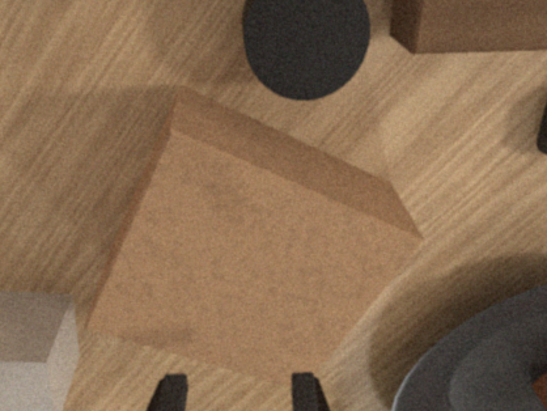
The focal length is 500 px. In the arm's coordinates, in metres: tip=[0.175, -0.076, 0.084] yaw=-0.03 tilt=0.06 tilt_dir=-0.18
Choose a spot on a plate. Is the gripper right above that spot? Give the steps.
Plate: at (494, 401)
Spot straight below the gripper: (237, 321)
Offset right in the picture ≈ 0.129 m
Offset up in the picture ≈ -0.097 m
Picture right, in the arm's axes = (cos(yaw), sin(yaw)) = (cos(-0.03), sin(-0.03)) = (1.000, -0.030)
Picture up, in the arm's axes = (-sin(yaw), cos(yaw)) = (0.030, 1.000)
Move = offset right * picture right + offset up * picture up = 0.129 * (1.000, -0.030) + (-0.097) * (0.030, 1.000) = (0.126, -0.101) m
Target = tip + move = (0.175, -0.076) + (0.126, -0.101) = (0.301, -0.177) m
Length of the move = sqrt(0.126^2 + (-0.101)^2) = 0.161 m
Lined up (within 0.02 m)? 0.161 >= 0.02, so no
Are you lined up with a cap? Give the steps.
Cap: at (304, 29)
Spot straight below the gripper: (237, 321)
Offset right in the picture ≈ 0.020 m
Offset up in the picture ≈ 0.088 m
Picture right, in the arm's axes = (cos(yaw), sin(yaw)) = (cos(-0.03), sin(-0.03)) = (1.000, -0.030)
Picture up, in the arm's axes = (-sin(yaw), cos(yaw)) = (0.030, 1.000)
Move = offset right * picture right + offset up * picture up = 0.020 * (1.000, -0.030) + 0.088 * (0.030, 1.000) = (0.023, 0.087) m
Target = tip + move = (0.175, -0.076) + (0.023, 0.087) = (0.198, 0.011) m
Length of the move = sqrt(0.023^2 + 0.087^2) = 0.090 m
Lined up (within 0.02 m)? 0.090 >= 0.02, so no
